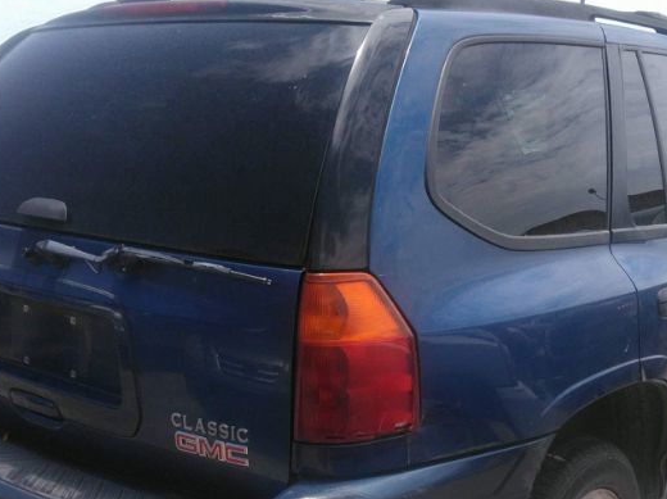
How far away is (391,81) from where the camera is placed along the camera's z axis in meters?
2.33

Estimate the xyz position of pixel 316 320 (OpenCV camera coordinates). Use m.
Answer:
(-0.04, 0.15, 2.11)

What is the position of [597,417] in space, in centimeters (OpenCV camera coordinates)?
(77, 49, 292)

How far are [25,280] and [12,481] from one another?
504 millimetres

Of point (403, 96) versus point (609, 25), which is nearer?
point (403, 96)

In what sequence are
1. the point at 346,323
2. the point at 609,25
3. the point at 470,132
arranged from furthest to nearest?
the point at 609,25, the point at 470,132, the point at 346,323

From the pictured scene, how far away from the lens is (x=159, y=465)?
2388 mm

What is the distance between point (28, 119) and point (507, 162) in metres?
1.31

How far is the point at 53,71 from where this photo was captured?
295 centimetres

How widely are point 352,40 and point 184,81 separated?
0.45 meters

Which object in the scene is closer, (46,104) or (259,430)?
(259,430)

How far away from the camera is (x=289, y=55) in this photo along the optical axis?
95.7 inches

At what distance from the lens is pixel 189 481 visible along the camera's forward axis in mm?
2342

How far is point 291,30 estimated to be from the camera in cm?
249

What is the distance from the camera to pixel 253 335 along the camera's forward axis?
2.18 m

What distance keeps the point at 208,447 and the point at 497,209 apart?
90 centimetres

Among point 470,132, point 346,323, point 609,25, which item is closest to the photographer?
point 346,323

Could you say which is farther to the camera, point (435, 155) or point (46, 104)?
point (46, 104)

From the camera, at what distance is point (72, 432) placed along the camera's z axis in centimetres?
256

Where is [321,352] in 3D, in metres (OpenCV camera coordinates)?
(-0.02, 0.21, 2.11)

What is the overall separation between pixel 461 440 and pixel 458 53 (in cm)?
94

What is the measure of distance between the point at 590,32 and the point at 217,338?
154 centimetres

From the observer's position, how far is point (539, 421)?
2424 millimetres
